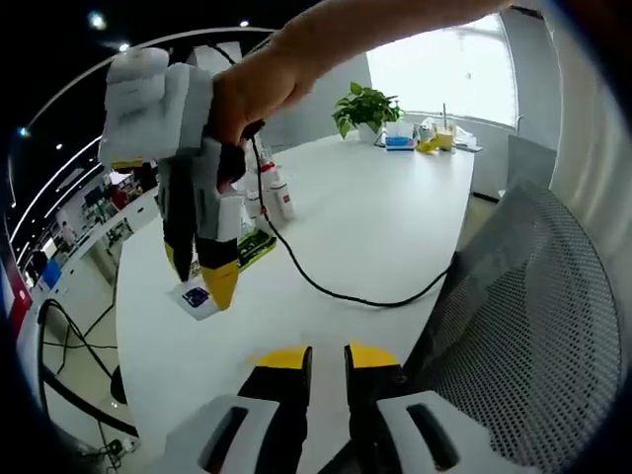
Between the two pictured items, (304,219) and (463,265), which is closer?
(463,265)

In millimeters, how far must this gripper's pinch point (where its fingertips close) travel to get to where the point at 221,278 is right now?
83

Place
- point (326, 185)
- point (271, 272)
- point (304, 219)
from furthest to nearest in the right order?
point (326, 185)
point (304, 219)
point (271, 272)

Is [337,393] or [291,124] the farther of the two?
[291,124]

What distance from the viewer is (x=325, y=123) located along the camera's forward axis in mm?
2521

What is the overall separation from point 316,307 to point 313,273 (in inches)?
2.47

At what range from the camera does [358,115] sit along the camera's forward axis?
93.8 cm

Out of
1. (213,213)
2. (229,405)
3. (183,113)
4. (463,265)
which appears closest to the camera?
(229,405)

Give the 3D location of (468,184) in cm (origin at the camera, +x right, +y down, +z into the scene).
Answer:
(41.2, -18.9, 47.6)

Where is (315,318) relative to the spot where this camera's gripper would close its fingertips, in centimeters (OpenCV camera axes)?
(-0.9, 3.1, 11.4)

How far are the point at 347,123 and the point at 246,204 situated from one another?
96.2 centimetres

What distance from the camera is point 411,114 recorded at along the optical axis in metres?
1.864

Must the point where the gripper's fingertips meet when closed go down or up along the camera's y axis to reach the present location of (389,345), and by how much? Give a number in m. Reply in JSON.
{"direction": "down", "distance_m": 0.049}

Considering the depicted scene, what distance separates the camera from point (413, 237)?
0.329 meters

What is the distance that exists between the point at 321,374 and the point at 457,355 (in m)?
0.135

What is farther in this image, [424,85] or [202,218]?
[424,85]

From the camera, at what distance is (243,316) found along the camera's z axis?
0.254 meters

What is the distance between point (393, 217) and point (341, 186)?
0.220m

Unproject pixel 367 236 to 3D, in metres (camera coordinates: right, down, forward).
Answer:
(0.072, -0.023, 0.352)

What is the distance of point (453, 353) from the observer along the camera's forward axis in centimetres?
15.8

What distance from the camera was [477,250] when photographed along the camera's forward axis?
0.225 meters

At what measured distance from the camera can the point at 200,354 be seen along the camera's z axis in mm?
209

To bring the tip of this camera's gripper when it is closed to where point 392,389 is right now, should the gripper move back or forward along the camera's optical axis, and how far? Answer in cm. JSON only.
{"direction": "back", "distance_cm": 6.0}

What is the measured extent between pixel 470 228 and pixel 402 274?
1.645 metres

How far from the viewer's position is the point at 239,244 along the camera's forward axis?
0.398m

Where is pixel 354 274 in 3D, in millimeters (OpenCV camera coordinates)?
(40, 34, 287)

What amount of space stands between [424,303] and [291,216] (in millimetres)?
316
